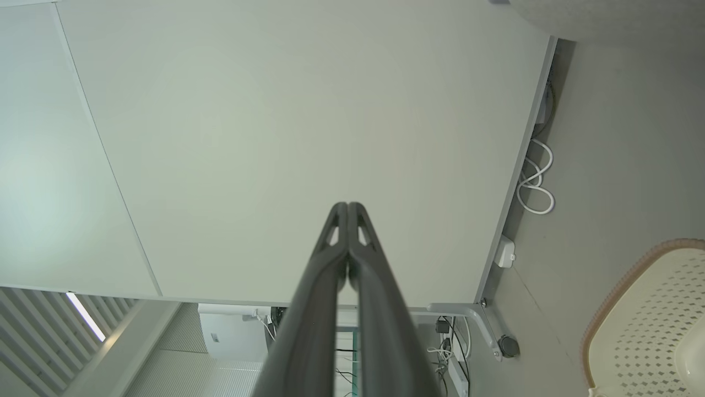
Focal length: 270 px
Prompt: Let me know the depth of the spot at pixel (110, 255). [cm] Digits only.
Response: 90.2

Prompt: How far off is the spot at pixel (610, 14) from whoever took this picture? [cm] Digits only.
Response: 20.5

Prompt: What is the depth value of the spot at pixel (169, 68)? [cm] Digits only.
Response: 62.7

